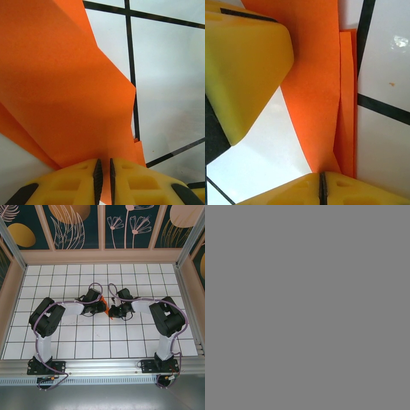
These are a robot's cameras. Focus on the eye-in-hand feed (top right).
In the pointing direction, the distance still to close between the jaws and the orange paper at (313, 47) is 0.6in.
